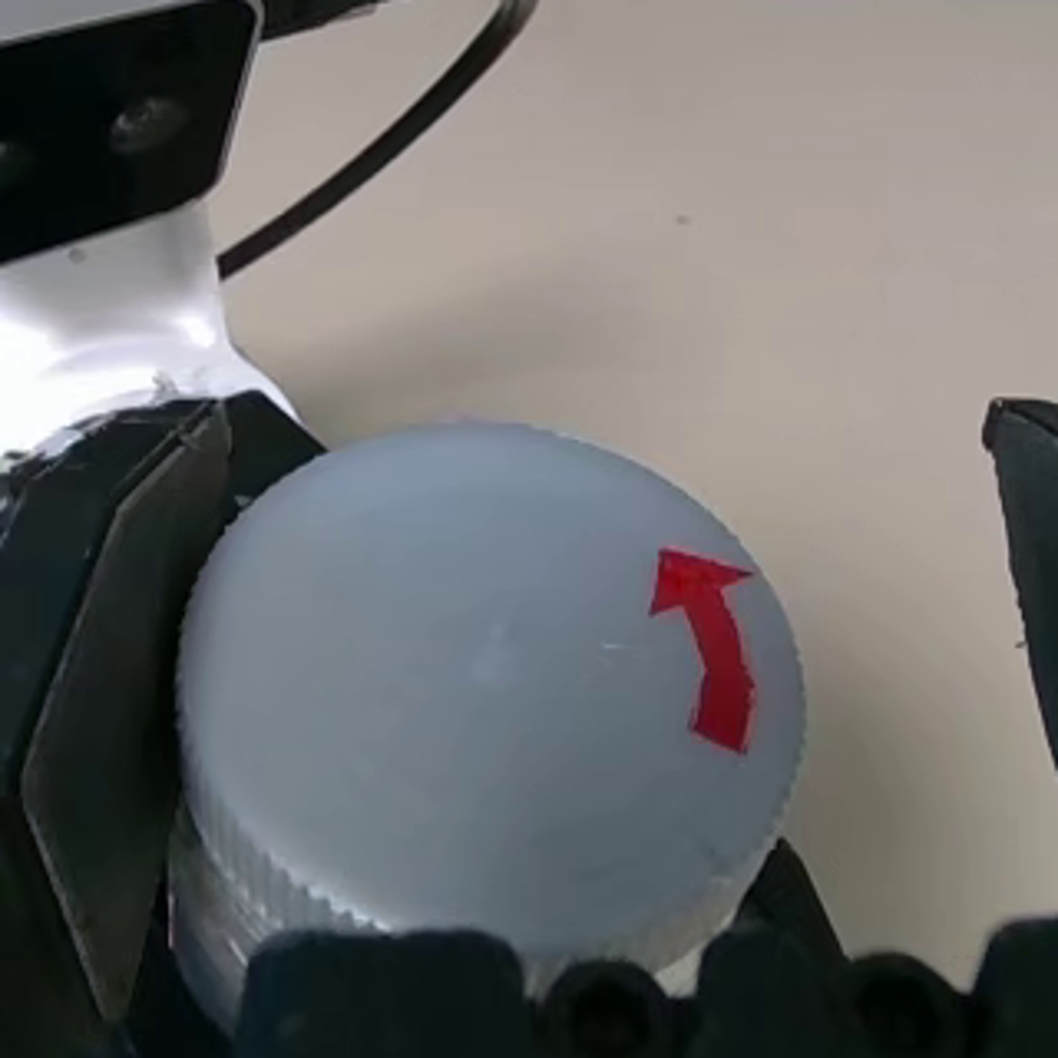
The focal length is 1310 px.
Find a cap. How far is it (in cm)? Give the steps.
Position in the image: (490, 689)
Edge pixels: (179, 739), (801, 678)
Apparent size = √((801 - 179)² + (739 - 678)²) = 625 px
Actual size ≈ 5.0 cm
Distance from the camera = focal length · actual size / apparent size = 1310 · 5.0 / 625 = 10.5 cm
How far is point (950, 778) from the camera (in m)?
0.282
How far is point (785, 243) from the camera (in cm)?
45.0
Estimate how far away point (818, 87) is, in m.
0.545
